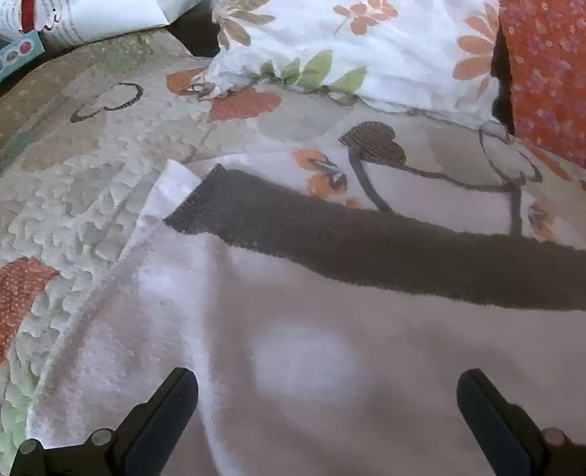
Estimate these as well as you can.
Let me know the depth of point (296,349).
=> 140 mm
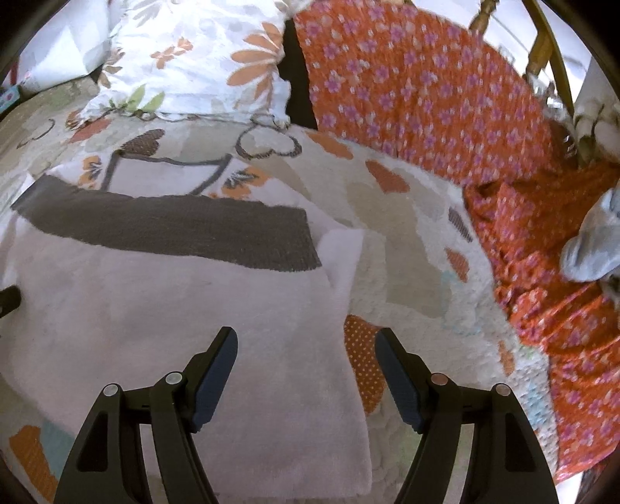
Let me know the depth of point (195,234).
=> 175 mm
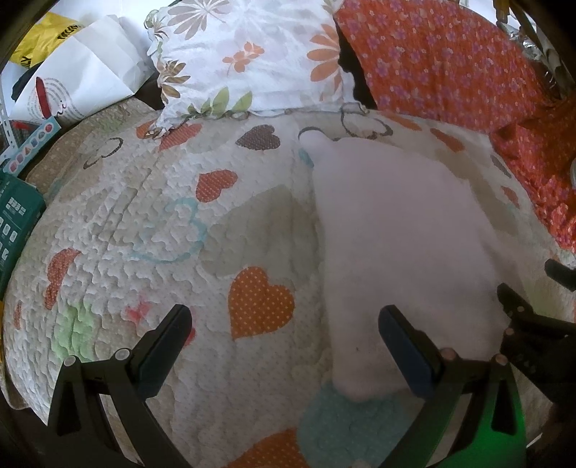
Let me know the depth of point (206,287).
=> 179 mm
